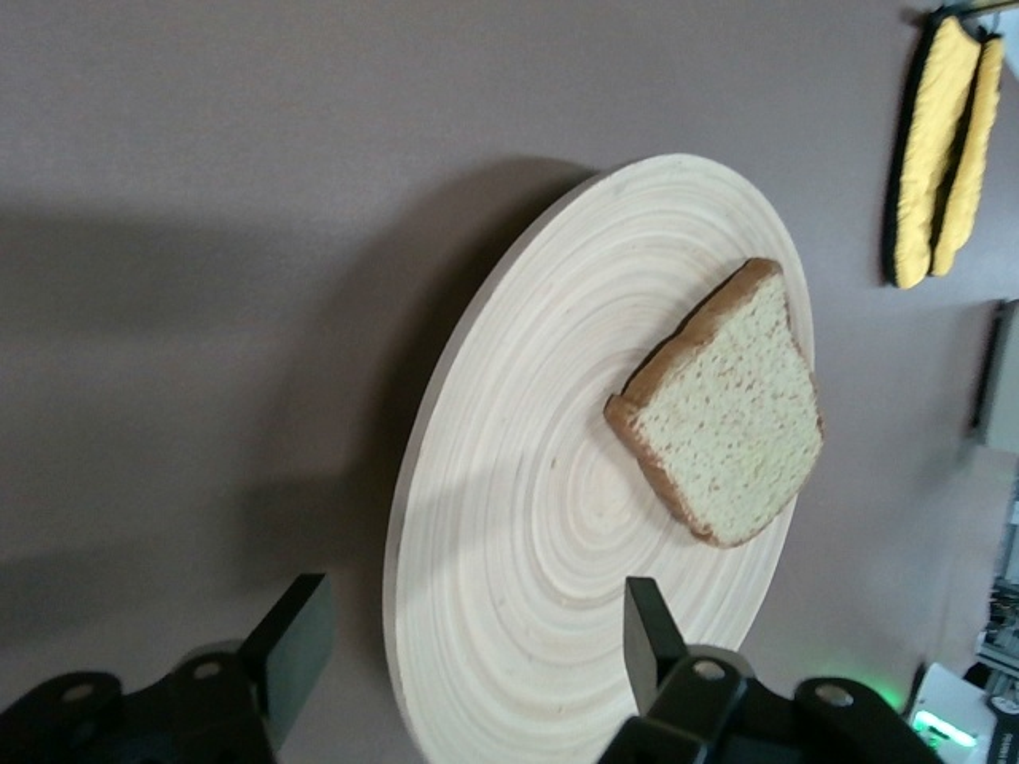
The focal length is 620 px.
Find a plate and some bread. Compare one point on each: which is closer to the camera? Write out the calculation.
Plate: at (526, 510), depth ≈ 26.9 cm
Bread: at (717, 417), depth ≈ 31.7 cm
Compare the depths: 26.9 < 31.7
Answer: plate
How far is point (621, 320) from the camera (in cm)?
28.4
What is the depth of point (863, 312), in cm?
55.4
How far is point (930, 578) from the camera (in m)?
0.983
